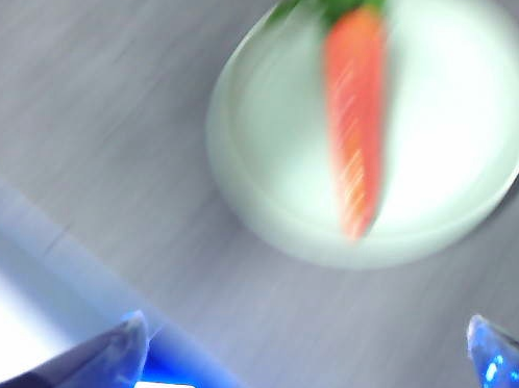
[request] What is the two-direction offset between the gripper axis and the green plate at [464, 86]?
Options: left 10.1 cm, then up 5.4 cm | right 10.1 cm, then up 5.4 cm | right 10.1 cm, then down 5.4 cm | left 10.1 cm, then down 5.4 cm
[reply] right 10.1 cm, then up 5.4 cm
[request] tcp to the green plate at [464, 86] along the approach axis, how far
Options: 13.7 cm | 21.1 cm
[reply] 21.1 cm
